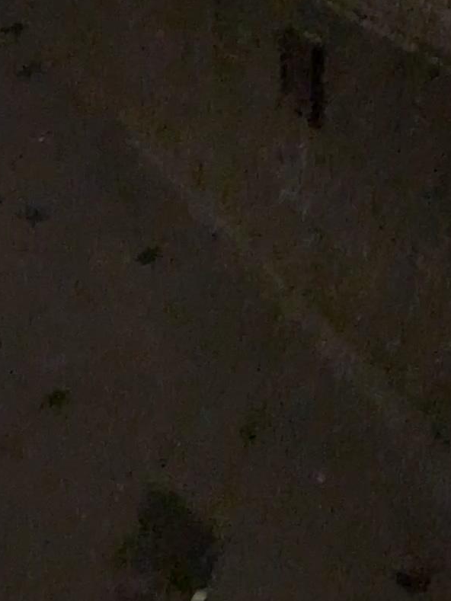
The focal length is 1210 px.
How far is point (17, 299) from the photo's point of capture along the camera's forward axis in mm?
2300

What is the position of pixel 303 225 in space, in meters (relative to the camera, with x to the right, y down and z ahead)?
(0.13, -0.13, 2.04)

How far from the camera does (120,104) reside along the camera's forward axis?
108 inches

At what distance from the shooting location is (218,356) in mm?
2113

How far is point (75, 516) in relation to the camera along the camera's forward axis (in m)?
1.79

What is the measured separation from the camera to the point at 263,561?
1.70 meters

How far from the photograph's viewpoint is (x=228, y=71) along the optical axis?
7.14 ft

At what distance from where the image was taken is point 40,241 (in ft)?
8.13

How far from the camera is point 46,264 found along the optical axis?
240cm

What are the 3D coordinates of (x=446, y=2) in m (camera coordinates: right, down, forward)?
(0.27, -0.36, 1.48)

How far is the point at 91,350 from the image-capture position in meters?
2.15
